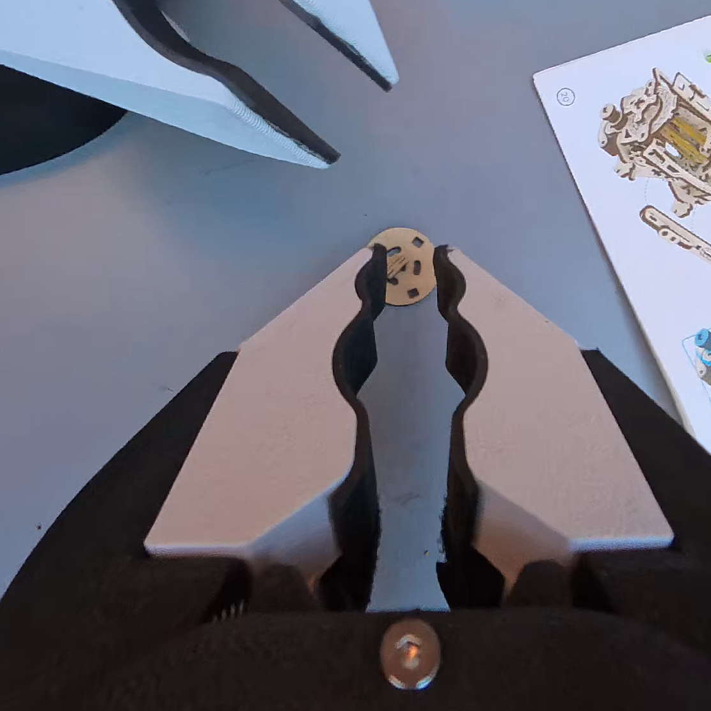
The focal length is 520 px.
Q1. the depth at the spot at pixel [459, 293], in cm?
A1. 11.0 cm

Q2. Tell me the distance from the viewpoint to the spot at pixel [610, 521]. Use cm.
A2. 6.5 cm

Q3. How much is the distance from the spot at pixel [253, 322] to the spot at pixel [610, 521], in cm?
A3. 12.9 cm

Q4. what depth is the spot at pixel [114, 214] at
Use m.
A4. 0.175 m

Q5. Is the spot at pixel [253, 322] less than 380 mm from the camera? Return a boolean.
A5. true

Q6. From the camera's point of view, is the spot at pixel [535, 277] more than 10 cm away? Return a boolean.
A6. true

